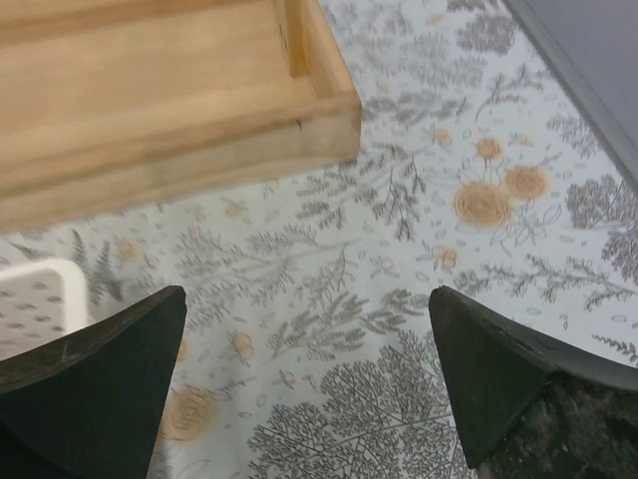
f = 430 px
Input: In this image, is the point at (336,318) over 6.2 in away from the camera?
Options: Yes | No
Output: Yes
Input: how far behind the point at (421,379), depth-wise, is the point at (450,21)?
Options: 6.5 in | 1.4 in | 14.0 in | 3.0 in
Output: 6.5 in
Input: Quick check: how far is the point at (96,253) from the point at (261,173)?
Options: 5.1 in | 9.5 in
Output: 5.1 in
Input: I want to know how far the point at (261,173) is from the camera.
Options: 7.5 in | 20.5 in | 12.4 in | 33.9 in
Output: 12.4 in
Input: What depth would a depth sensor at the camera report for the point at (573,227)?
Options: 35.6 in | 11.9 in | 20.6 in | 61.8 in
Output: 11.9 in
